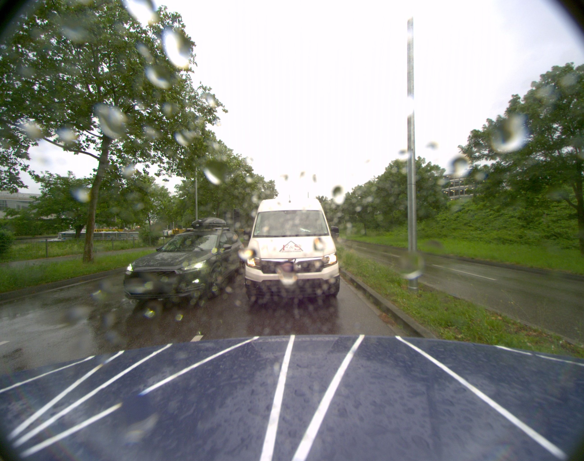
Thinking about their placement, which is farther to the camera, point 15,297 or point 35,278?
point 35,278

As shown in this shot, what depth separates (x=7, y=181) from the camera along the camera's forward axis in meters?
8.51

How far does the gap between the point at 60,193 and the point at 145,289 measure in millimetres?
29007

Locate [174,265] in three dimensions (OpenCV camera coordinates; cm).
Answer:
(-254, 71, 438)

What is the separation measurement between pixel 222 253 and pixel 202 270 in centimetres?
100

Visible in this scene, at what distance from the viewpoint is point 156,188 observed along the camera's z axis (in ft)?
138

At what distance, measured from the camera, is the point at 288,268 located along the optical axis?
3.78m

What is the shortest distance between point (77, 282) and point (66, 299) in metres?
1.84

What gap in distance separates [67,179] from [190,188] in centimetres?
1290

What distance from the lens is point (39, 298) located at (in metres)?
5.80

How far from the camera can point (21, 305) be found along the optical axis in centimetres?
571

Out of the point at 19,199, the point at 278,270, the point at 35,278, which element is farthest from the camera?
the point at 19,199

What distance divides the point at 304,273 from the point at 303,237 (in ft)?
4.13

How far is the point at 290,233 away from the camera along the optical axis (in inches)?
236

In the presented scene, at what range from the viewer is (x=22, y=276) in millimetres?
6360

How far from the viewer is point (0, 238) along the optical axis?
1240 cm

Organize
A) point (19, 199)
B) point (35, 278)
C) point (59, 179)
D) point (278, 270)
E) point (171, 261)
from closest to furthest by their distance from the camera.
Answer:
point (278, 270), point (171, 261), point (35, 278), point (59, 179), point (19, 199)

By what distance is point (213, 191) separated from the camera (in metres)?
23.1

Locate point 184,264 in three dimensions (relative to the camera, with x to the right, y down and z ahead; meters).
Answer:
(-2.40, 0.69, 4.53)

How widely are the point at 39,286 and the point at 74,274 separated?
1.31 meters

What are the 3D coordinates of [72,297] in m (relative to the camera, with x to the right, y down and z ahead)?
(-6.20, 1.81, 5.77)

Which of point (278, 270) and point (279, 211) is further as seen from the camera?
point (279, 211)
